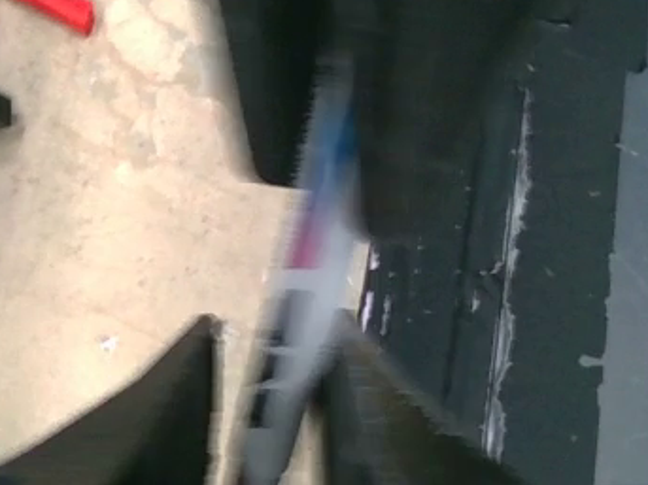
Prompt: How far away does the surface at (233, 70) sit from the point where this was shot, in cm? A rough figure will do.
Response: 9

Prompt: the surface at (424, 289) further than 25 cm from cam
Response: yes

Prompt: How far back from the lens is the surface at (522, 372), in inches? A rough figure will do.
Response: 14

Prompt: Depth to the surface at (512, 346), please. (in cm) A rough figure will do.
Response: 35

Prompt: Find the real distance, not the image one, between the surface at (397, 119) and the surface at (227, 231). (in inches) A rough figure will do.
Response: 10

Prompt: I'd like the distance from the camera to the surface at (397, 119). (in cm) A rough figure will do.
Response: 8

